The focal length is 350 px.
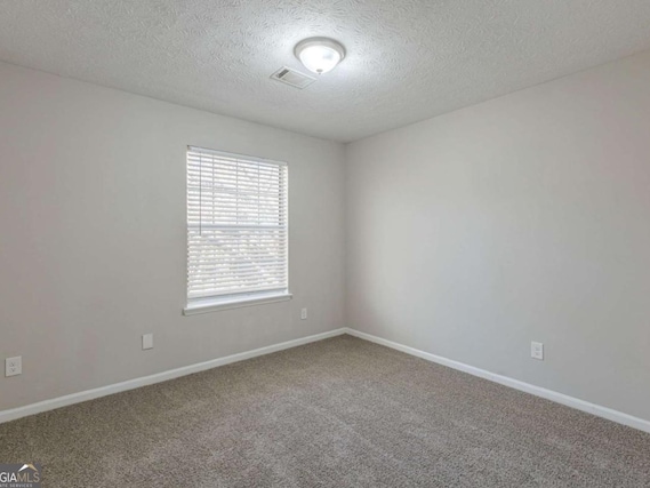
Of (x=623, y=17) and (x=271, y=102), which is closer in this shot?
(x=623, y=17)

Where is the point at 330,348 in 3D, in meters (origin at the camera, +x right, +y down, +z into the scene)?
(0.07, 1.17, 3.95)

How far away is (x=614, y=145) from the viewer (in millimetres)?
2352

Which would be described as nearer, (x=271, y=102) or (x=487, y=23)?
(x=487, y=23)

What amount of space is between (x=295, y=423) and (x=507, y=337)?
188cm

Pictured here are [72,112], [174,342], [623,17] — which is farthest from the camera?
[174,342]

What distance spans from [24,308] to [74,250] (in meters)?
0.49

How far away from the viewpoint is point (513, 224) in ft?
9.50

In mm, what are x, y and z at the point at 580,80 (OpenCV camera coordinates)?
(1843, -1175, 2486)

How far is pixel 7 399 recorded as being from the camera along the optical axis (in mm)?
2457

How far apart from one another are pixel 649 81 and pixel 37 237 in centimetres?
427

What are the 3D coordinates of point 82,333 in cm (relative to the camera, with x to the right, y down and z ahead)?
(-185, 68, 274)

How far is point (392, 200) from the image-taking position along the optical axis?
3.93 m

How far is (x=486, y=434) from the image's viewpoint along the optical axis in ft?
7.26

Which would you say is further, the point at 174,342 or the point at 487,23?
the point at 174,342

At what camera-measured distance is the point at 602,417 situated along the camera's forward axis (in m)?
2.38

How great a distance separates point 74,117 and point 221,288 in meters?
1.82

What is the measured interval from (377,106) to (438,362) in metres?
2.52

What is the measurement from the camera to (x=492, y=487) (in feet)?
5.75

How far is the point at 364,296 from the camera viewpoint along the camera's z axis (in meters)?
4.28

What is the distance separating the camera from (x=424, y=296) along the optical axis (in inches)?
142

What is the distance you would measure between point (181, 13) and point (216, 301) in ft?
7.87

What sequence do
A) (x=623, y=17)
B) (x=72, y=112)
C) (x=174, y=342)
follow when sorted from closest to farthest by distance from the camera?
(x=623, y=17) < (x=72, y=112) < (x=174, y=342)
